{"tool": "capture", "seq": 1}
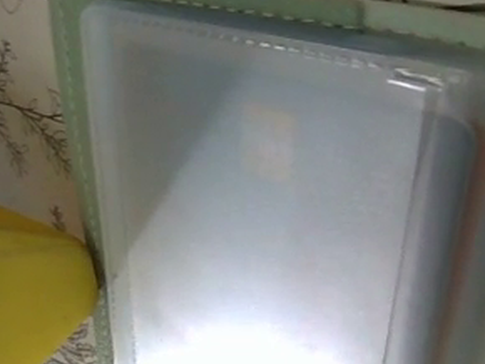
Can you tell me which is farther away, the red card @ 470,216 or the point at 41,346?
the point at 41,346
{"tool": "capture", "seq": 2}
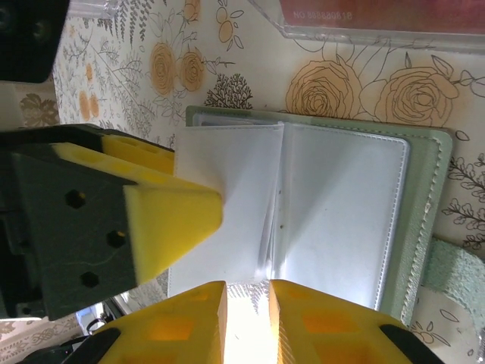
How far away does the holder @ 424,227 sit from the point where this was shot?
115mm
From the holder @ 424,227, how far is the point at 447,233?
7mm
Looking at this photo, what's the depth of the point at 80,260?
95mm
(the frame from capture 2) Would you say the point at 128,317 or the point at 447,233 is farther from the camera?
the point at 447,233
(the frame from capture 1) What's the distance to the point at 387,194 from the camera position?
83mm
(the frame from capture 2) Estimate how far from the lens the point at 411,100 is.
111mm
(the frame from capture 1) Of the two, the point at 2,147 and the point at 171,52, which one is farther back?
the point at 2,147
